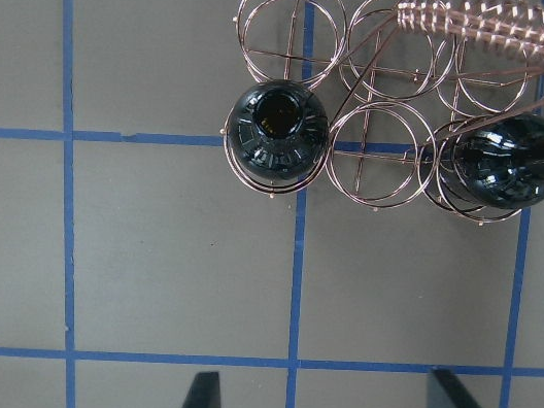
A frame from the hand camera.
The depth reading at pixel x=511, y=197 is 13 inches.
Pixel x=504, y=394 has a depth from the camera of 20 inches.
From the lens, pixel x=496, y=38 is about 7 inches away.
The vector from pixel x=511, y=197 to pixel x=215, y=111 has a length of 12 inches.
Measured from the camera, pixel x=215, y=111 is 19 inches away.
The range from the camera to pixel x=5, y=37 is 19 inches.
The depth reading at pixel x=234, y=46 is 19 inches.
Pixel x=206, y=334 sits 20 inches from the camera.
